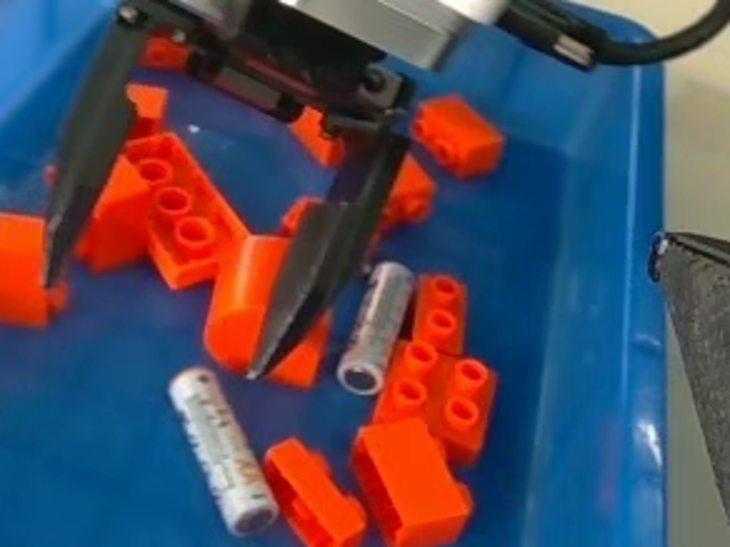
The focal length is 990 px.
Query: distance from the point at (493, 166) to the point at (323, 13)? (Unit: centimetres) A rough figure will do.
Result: ~17 cm
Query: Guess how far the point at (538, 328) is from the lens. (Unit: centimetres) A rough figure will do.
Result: ~32 cm
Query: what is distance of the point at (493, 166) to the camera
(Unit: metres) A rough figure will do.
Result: ~0.37 m
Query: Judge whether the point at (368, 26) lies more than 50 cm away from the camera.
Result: nope
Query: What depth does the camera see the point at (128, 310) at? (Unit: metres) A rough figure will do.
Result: ~0.28 m
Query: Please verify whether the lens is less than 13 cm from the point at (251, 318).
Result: nope
